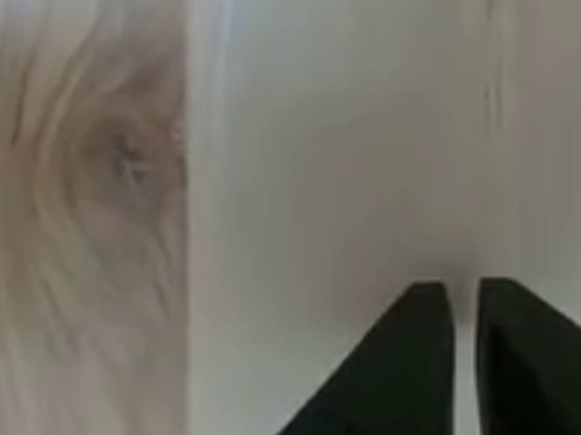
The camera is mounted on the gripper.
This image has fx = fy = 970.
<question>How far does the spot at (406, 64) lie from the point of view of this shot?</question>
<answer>roughly 0.104 metres</answer>
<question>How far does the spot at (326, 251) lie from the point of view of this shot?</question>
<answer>roughly 0.111 metres</answer>
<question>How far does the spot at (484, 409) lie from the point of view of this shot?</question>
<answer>roughly 0.099 metres</answer>
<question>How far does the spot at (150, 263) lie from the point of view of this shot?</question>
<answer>roughly 0.111 metres</answer>
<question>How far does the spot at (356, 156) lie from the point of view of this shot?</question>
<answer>roughly 0.107 metres</answer>
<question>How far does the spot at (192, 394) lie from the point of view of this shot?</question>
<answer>roughly 0.117 metres</answer>
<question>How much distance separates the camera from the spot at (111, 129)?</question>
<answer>roughly 0.105 metres</answer>
